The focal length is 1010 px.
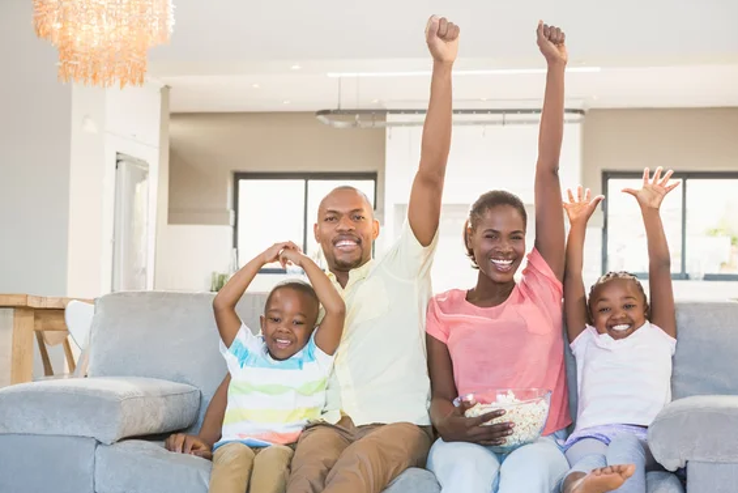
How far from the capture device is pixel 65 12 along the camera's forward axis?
4465 mm

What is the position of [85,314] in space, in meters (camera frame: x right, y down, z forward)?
(-1.19, 0.29, 4.22)

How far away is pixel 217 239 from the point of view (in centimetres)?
949

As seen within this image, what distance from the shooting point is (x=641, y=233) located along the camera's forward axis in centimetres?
895

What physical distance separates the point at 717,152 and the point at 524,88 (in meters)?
1.96

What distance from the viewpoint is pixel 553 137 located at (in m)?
2.39

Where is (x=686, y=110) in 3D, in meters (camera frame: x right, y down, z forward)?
(2.79, -1.20, 8.88)

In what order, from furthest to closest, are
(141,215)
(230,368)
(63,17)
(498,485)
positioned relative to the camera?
(141,215), (63,17), (230,368), (498,485)

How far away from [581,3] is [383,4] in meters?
1.13

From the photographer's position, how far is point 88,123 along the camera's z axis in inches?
258

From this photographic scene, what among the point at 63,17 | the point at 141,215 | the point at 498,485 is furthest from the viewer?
the point at 141,215

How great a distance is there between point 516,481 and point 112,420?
2.96 feet

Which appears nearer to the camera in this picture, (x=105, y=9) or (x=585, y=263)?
(x=105, y=9)

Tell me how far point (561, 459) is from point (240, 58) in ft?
14.4

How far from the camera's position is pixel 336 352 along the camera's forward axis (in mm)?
2350

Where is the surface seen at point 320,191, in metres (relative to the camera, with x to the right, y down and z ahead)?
(-0.47, -0.53, 9.70)

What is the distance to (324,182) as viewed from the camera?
973 cm

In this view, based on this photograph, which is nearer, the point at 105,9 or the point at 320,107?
the point at 105,9

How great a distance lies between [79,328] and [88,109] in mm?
2733

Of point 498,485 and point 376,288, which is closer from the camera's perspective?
point 498,485

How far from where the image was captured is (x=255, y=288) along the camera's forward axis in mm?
9014

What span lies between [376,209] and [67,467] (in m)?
7.19

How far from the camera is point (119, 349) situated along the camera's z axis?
2689 millimetres
